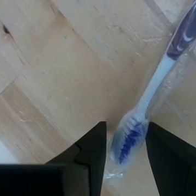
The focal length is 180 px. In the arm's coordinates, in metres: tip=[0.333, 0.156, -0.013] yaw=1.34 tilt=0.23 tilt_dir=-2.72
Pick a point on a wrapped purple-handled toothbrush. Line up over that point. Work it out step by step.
Wrapped purple-handled toothbrush: at (153, 92)
Spot straight below the gripper: (126, 128)
Gap right in the picture ≈ 0.015 m
Gap up in the picture ≈ 0.023 m
Picture right, in the arm's axes = (cos(yaw), sin(yaw)) = (cos(1.34), sin(1.34)) = (0.229, 0.973)
Picture up, in the arm's axes = (-sin(yaw), cos(yaw)) = (-0.973, 0.229)
Move = gap right × picture right + gap up × picture up = 0.015 × (0.229, 0.973) + 0.023 × (-0.973, 0.229) = (-0.019, 0.020) m
Goal = tip + move = (0.333, 0.156) + (-0.019, 0.020) = (0.314, 0.176) m
Length of the move = √((-0.019)² + 0.020²) = 0.028 m
Lined up before moving (within 0.02 m)? 0.028 ≥ 0.02, so no
